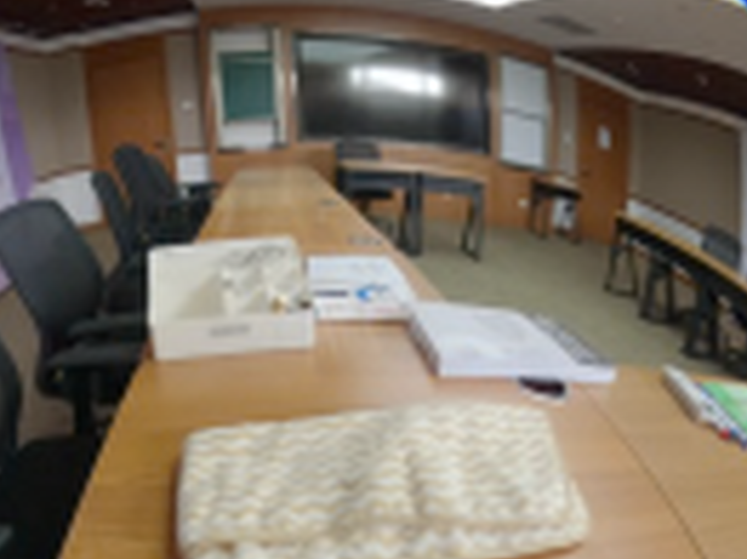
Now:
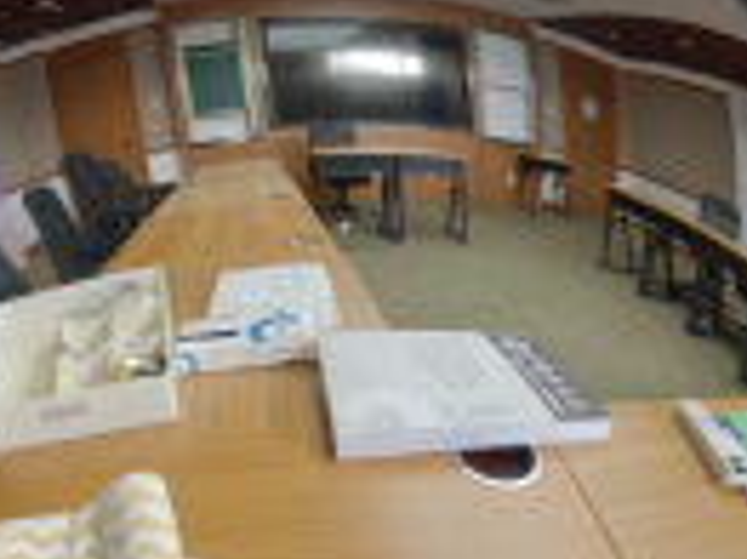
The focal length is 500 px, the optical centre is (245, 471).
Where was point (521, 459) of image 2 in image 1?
[557, 388]
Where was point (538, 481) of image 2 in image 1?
[569, 401]
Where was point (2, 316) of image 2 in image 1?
[157, 259]
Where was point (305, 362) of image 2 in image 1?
[396, 321]
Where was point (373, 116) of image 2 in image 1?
[393, 134]
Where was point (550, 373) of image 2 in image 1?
[571, 340]
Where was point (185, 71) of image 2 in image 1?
[219, 76]
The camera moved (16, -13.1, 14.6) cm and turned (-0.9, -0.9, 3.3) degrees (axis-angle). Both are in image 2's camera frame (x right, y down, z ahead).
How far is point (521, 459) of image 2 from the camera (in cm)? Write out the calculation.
Same point in image 1: (557, 388)
Lens distortion: too large to triangulate
Depth ≈ 39.6 cm
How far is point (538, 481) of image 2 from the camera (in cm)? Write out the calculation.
Same point in image 1: (569, 401)
Lens distortion: too large to triangulate
Depth ≈ 37.5 cm
